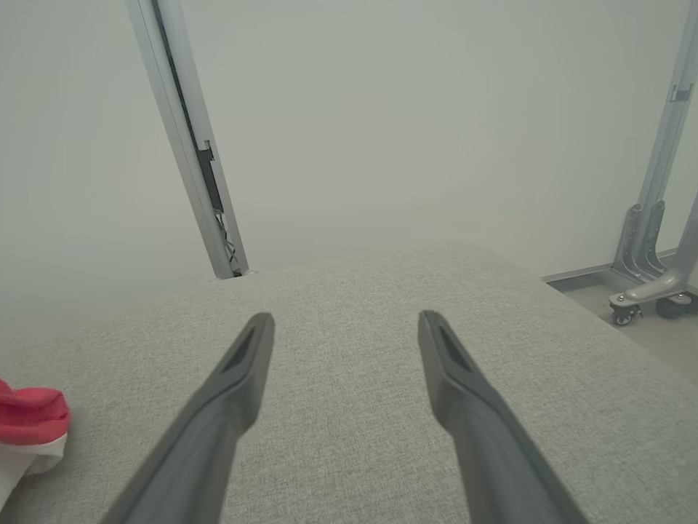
What is the depth value of pixel (x=155, y=189)?
Answer: Around 650 mm
Tell me how far into the scene pixel (x=113, y=148) sits, measured from the camera.
Answer: Around 609 mm
Compute the depth of pixel (x=35, y=196) in camera coordinates.
Answer: Around 602 mm
